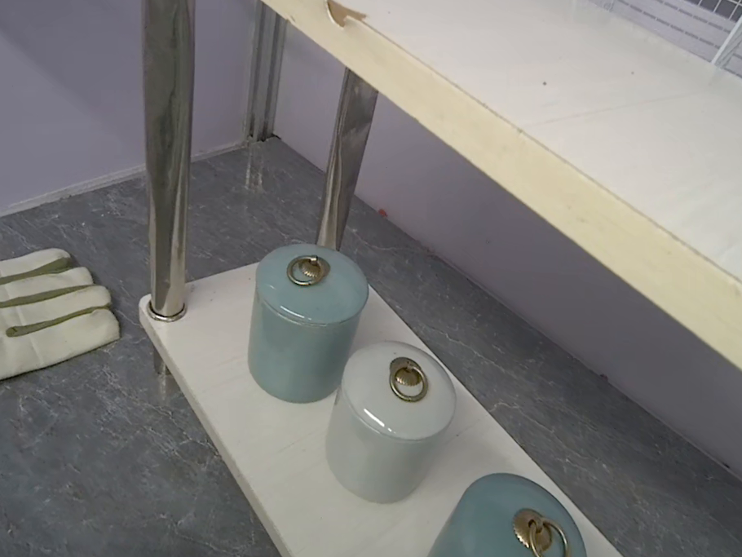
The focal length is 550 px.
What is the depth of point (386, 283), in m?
0.658
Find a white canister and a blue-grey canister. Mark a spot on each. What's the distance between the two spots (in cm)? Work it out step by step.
White canister: pixel (394, 408), depth: about 33.4 cm
Blue-grey canister: pixel (312, 289), depth: about 37.5 cm
Difference in the image plane: about 8.8 cm
Depth difference = 37.5 - 33.4 = 4.1 cm
Distance = sqrt(difference in the image plane^2 + depth difference^2) = sqrt(8.8^2 + 4.1^2) = 9.7 cm
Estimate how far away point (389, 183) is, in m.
0.731
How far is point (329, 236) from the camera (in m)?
0.486
